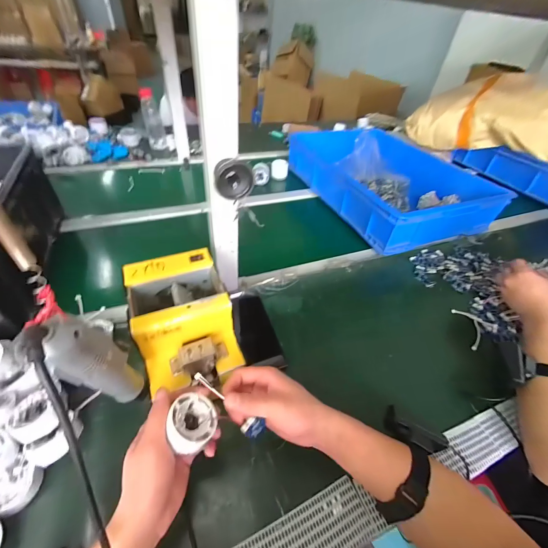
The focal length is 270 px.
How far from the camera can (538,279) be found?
1.557 feet

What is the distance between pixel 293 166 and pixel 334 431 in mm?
932

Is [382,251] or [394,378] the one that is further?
[382,251]

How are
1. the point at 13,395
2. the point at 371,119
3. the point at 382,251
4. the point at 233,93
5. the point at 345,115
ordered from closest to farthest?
the point at 233,93
the point at 13,395
the point at 382,251
the point at 371,119
the point at 345,115

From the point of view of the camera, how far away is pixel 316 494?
12.94 inches

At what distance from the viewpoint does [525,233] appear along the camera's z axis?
1.121m

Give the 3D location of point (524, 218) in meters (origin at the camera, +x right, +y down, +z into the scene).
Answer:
(1.007, -0.223, 1.073)

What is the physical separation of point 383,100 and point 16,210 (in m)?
2.183

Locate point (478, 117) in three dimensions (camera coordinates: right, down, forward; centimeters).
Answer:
(78.2, -59.8, 102.1)

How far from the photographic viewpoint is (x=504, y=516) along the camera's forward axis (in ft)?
0.908

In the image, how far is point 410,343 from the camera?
1.774ft

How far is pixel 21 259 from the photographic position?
0.158 m

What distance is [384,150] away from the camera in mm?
1049

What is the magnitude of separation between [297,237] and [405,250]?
493 millimetres

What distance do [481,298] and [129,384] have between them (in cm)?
69.4

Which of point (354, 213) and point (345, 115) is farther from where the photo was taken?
point (345, 115)

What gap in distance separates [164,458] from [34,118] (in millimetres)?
2035

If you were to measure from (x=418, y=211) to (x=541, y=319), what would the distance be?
0.369 metres

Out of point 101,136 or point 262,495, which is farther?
point 101,136

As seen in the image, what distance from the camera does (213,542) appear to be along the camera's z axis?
297 mm

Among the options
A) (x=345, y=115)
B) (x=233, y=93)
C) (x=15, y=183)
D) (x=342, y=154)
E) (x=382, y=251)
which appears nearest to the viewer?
(x=233, y=93)

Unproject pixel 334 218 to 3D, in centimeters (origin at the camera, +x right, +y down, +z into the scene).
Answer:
(19.0, -17.4, 83.3)

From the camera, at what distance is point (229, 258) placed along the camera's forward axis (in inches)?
18.94
